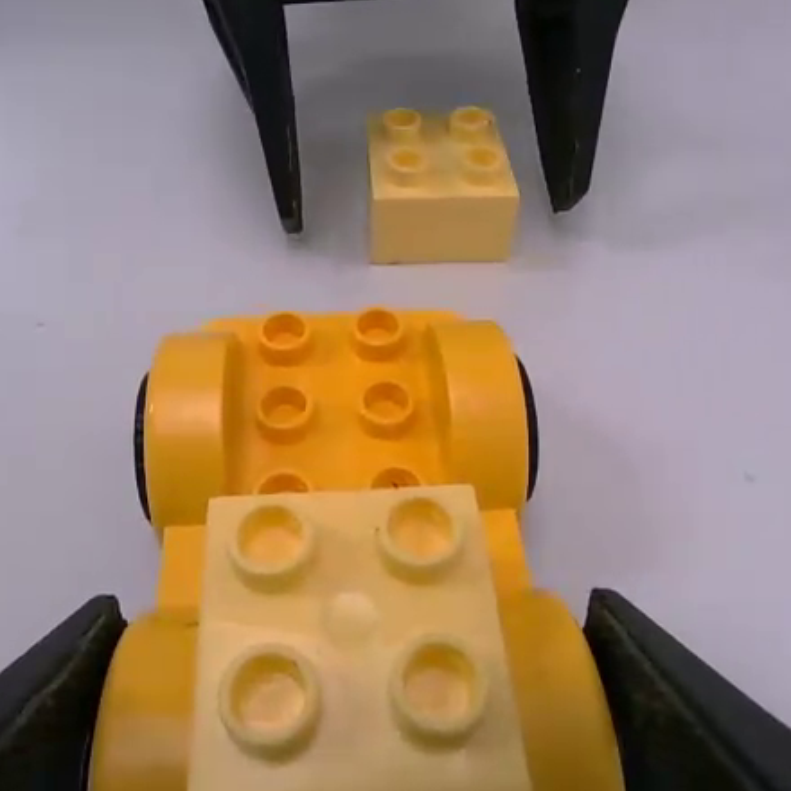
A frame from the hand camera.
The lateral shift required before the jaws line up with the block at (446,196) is 2 cm right.
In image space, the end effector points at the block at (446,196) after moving up.
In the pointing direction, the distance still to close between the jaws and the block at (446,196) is 8 cm.
